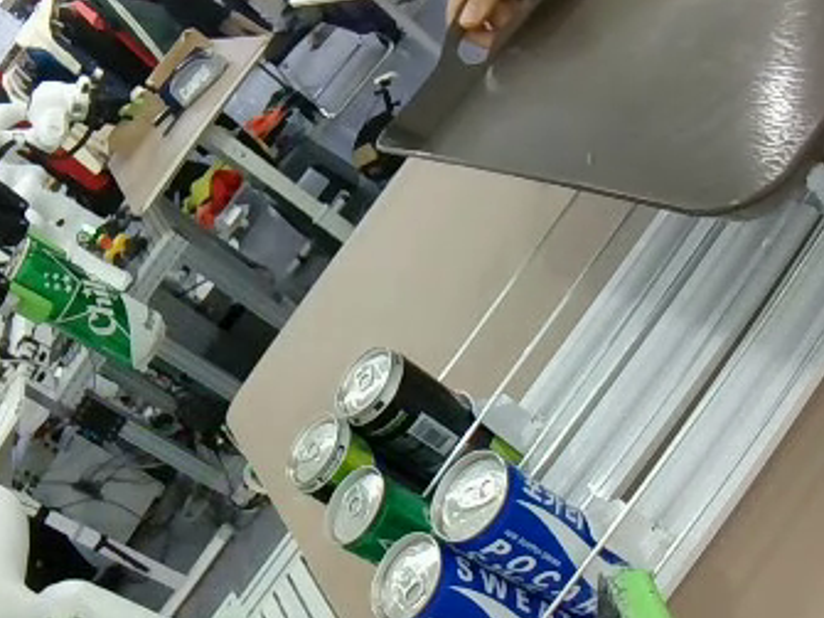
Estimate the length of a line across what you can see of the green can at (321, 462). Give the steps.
True size ≈ 5.1 cm
Edge pixels: (297, 487), (353, 431)
Size in the image = √((353 - 297)² + (487 - 431)²) = 79 px
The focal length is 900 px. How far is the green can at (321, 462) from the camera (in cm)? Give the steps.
Depth = focal length · true size / size in the image = 900 · 5.1 / 79 = 58.1 cm
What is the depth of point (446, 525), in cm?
45.0
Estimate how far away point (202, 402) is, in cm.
301.3
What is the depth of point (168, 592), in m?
3.017
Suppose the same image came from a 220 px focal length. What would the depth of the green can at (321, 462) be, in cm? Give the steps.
Depth = focal length · true size / size in the image = 220 · 5.1 / 79 = 14.2 cm
